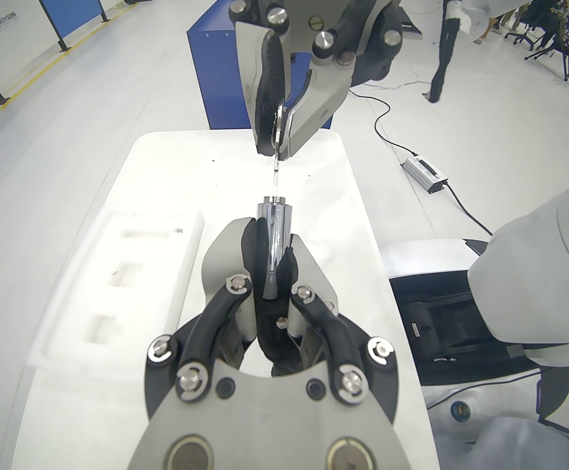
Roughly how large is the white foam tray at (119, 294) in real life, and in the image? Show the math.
Actual size ≈ 28.5 cm
Edges: (93, 377), (136, 213)
Apparent size = √((136 - 93)² + (377 - 213)²) = 170 px
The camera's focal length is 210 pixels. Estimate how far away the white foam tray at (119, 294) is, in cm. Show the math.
Distance = focal length · actual size / apparent size = 210 · 28.5 / 170 = 35.2 cm
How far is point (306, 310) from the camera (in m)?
0.081
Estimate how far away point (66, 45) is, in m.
2.743
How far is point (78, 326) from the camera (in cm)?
31.1
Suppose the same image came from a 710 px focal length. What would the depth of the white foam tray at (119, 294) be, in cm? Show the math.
Distance = focal length · actual size / apparent size = 710 · 28.5 / 170 = 119.0 cm
